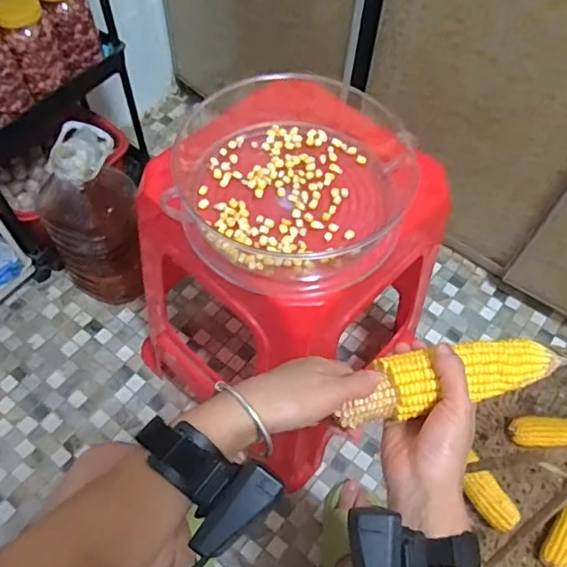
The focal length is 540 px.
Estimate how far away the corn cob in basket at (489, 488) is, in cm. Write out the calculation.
Edges: (467, 456), (519, 523)
True size ≈ 13.3 cm
Apparent size = √((519 - 467)² + (523 - 456)²) = 85 px
Depth = focal length · true size / apparent size = 540 · 13.3 / 85 = 84.5 cm
